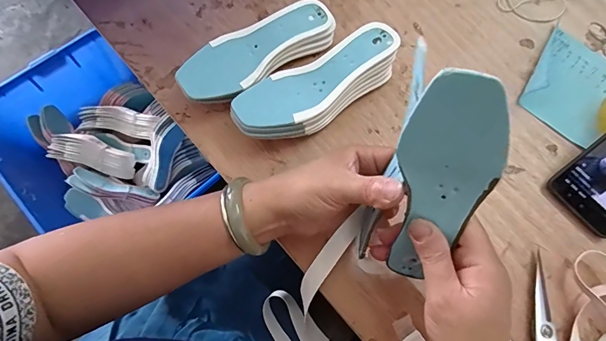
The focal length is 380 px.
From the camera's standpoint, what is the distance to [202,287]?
0.477 metres

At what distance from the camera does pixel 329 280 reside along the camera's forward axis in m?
0.359

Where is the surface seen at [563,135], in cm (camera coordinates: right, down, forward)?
(29.4, -3.9, 42.0)

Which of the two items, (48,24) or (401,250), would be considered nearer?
(401,250)

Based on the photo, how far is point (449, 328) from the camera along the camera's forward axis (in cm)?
25.2

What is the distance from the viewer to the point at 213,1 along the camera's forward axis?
19.15 inches

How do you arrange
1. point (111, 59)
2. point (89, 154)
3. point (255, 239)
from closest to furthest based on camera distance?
point (255, 239) < point (89, 154) < point (111, 59)

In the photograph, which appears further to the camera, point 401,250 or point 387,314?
point 387,314

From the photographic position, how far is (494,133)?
20.5 centimetres

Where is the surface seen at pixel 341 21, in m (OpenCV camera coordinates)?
(0.047, -0.182, 0.473)

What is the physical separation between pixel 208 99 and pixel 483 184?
273mm

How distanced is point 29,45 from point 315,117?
1317mm

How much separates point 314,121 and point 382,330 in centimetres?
21.0

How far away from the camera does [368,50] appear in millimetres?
400

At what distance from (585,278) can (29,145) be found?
1251 millimetres

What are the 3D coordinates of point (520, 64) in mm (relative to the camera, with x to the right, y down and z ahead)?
(263, -128, 455)

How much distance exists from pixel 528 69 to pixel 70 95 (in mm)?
1169

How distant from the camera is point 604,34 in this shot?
1.538ft

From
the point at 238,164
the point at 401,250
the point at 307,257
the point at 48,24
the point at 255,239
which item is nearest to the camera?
the point at 401,250

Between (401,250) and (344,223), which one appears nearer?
(401,250)

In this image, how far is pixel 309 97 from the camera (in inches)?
15.56

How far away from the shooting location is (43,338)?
328mm

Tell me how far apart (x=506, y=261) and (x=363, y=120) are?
0.680ft
